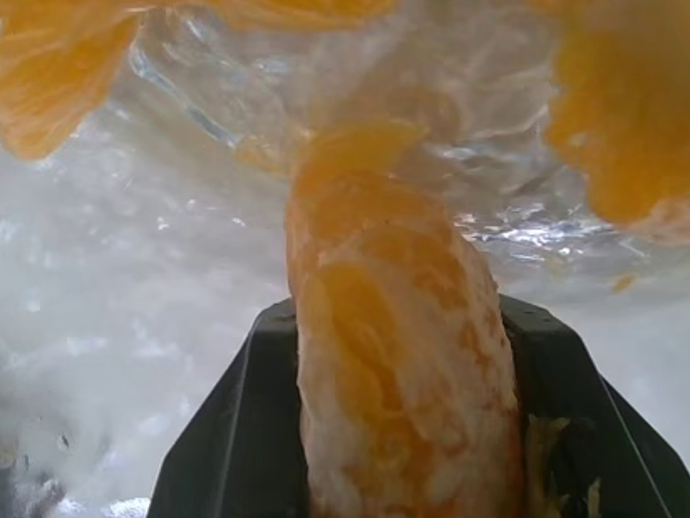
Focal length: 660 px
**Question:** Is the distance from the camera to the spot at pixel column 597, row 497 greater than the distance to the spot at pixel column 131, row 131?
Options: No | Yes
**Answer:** No

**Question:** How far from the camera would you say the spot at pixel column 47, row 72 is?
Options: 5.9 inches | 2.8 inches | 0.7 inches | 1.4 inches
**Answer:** 2.8 inches

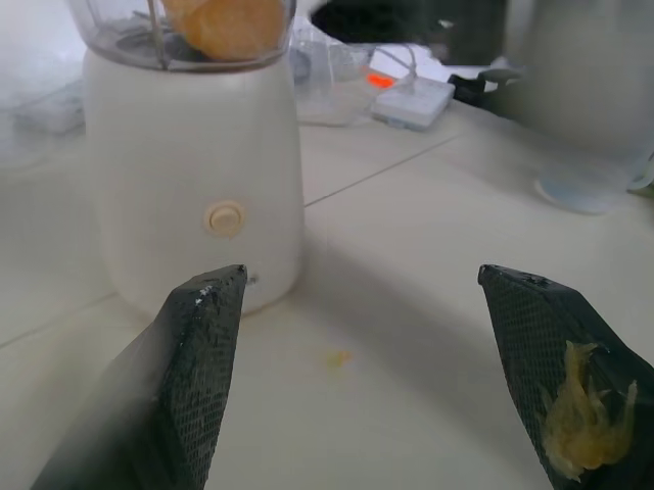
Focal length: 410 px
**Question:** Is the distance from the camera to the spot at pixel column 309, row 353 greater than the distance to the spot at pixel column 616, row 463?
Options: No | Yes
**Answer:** Yes

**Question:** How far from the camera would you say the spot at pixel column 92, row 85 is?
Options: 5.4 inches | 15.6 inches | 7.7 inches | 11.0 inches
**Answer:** 7.7 inches

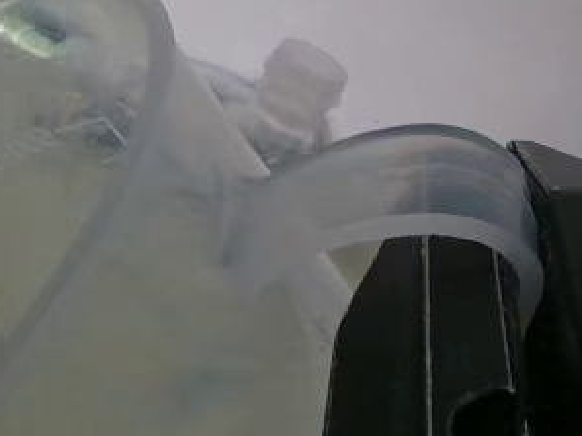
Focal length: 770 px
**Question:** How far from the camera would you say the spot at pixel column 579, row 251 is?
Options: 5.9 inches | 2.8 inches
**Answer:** 2.8 inches

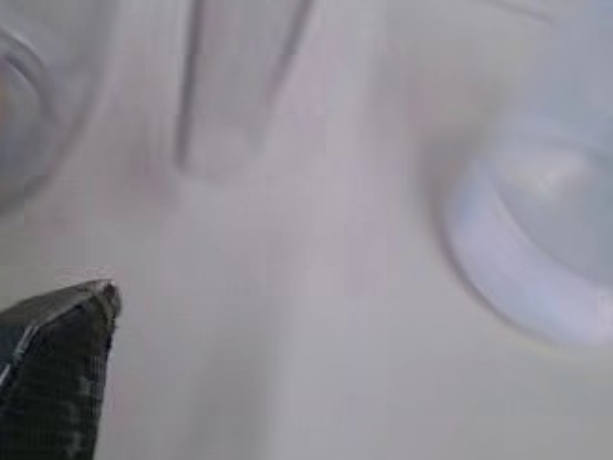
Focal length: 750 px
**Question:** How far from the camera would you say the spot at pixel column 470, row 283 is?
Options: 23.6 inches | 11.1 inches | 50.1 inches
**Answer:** 11.1 inches

